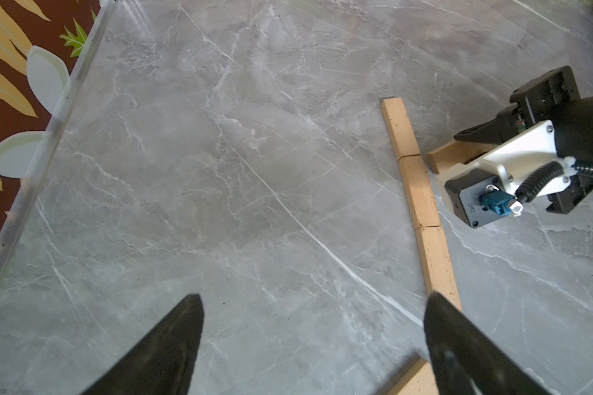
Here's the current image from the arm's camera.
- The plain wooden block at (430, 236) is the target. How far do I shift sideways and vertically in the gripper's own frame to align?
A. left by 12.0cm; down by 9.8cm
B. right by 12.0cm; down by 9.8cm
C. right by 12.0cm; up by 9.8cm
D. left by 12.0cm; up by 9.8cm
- B. right by 12.0cm; down by 9.8cm
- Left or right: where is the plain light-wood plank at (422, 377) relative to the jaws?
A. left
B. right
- B. right
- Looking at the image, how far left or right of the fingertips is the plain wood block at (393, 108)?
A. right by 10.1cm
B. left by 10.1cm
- A. right by 10.1cm
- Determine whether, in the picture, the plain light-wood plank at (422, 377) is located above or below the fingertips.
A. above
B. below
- B. below
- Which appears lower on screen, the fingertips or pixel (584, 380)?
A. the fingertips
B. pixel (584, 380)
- B. pixel (584, 380)
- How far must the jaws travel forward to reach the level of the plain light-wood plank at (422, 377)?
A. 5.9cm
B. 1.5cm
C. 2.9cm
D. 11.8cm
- A. 5.9cm
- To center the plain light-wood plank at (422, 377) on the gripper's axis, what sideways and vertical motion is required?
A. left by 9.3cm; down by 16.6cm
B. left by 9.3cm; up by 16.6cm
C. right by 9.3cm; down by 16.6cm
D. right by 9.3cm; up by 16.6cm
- C. right by 9.3cm; down by 16.6cm
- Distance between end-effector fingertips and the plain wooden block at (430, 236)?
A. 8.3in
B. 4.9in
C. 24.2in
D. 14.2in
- A. 8.3in
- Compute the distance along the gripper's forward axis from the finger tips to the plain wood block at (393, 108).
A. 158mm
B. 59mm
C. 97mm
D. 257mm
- D. 257mm
